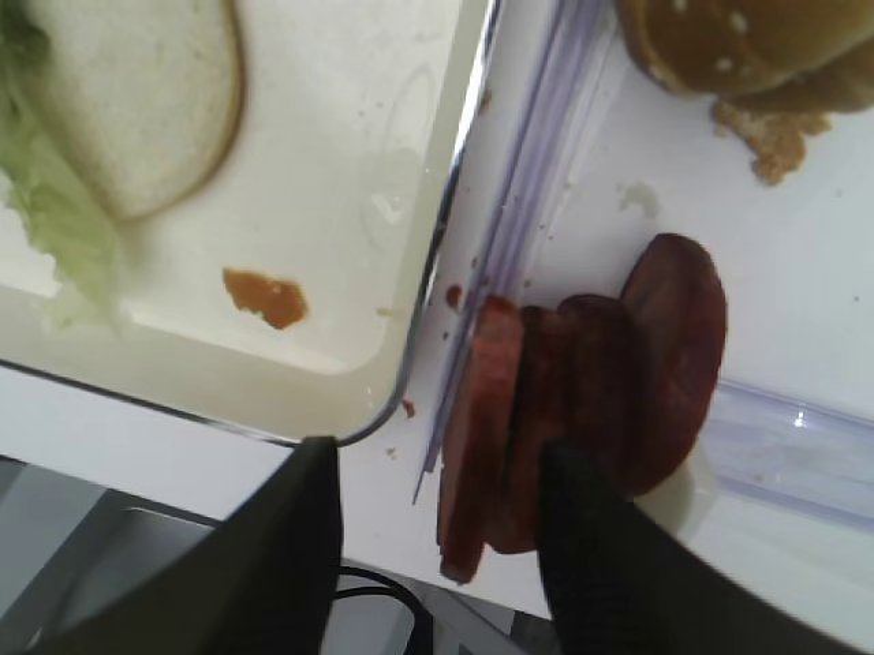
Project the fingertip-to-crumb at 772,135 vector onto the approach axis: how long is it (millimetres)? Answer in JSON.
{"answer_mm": 66}
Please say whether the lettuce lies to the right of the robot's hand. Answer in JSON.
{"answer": false}
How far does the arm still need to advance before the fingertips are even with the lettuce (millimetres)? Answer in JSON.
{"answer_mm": 59}
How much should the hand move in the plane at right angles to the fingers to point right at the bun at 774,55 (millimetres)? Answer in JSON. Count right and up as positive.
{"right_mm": 44, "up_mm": 73}
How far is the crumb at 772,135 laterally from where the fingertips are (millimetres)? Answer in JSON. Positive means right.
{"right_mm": 80}
